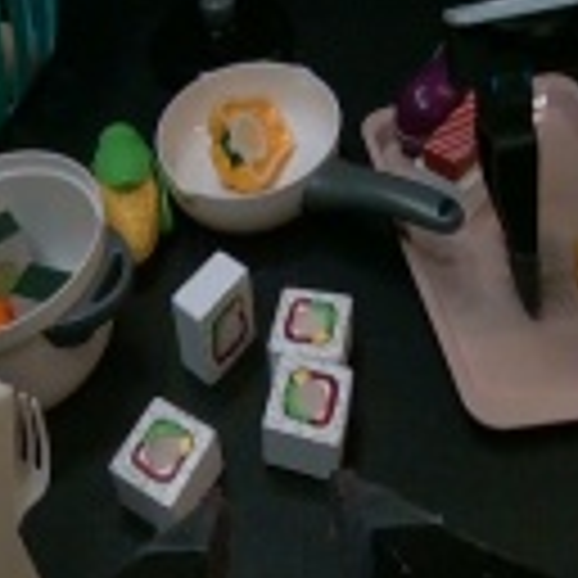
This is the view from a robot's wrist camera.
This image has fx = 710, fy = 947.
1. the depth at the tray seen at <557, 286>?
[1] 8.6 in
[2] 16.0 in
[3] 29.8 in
[2]
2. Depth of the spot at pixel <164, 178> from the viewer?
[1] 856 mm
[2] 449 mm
[2]
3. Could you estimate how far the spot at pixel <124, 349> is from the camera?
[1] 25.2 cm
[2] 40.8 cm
[2]
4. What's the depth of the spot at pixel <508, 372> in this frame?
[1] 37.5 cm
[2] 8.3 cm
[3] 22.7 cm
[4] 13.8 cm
[1]
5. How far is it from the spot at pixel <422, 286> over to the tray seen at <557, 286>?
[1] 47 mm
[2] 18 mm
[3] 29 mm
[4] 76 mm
[4]
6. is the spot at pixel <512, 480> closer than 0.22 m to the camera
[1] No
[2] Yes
[1]
